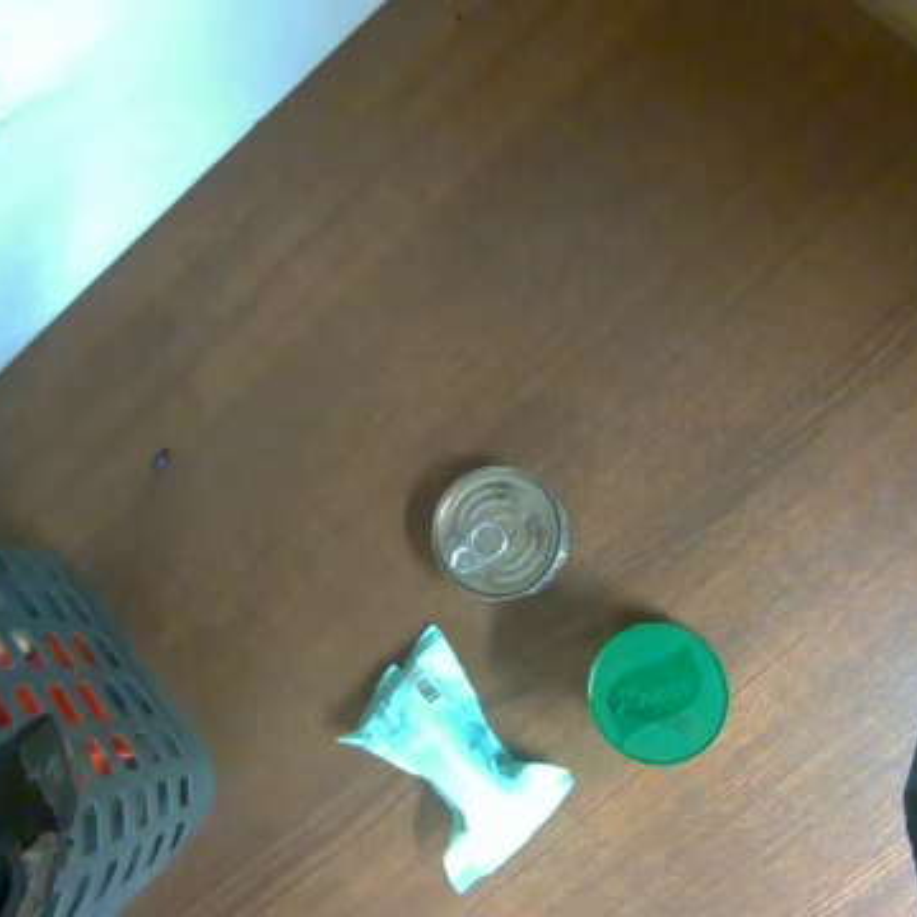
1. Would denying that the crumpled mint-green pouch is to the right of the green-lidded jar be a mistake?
no
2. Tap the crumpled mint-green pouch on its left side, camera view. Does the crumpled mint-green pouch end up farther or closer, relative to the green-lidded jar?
closer
